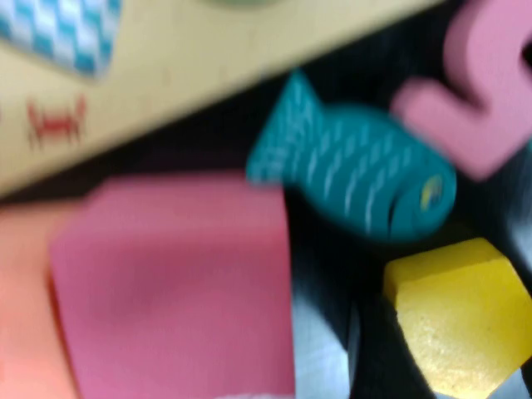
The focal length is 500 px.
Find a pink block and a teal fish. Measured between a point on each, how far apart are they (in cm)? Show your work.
Pink block: pixel (174, 282), depth ≈ 8.1 cm
Teal fish: pixel (358, 179), depth ≈ 10.0 cm
Offset across the image ≈ 3.7 cm
Depth offset = 10.0 − 8.1 = 1.9 cm
Total distance = √(offset across the image² + depth offset²) = √(3.7² + 1.9²) = 4.2 cm
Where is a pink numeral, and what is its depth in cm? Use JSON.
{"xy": [483, 100], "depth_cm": 10.1}
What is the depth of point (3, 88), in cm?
10.5
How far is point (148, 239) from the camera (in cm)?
7.9
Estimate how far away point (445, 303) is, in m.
0.109
